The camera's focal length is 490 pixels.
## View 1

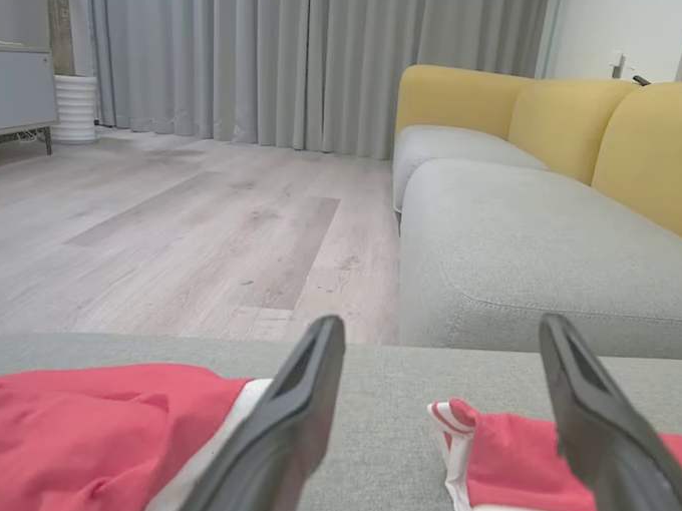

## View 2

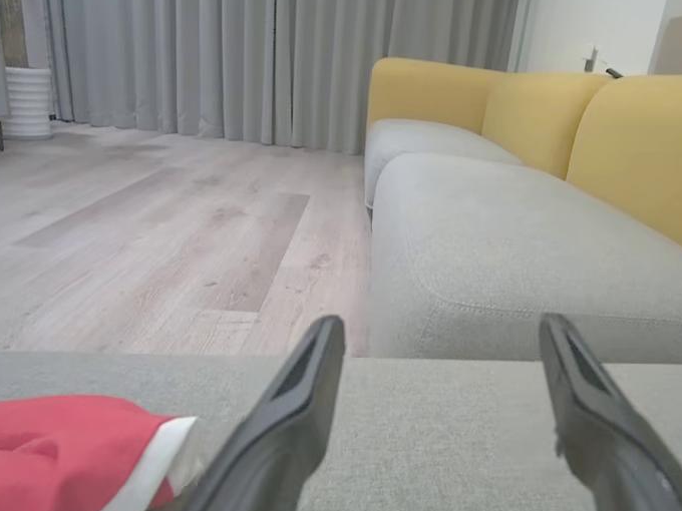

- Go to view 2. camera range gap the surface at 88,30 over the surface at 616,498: 3.35 metres
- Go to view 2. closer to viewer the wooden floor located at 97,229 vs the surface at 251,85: the wooden floor located at 97,229
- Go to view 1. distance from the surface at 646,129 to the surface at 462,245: 0.85 metres
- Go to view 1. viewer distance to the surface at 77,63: 3.38 metres
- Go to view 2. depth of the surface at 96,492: 0.18 metres
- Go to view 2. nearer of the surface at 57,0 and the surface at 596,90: the surface at 596,90
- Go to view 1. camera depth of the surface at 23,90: 2.45 metres
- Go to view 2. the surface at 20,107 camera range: 2.80 metres
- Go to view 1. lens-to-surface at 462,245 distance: 0.73 metres
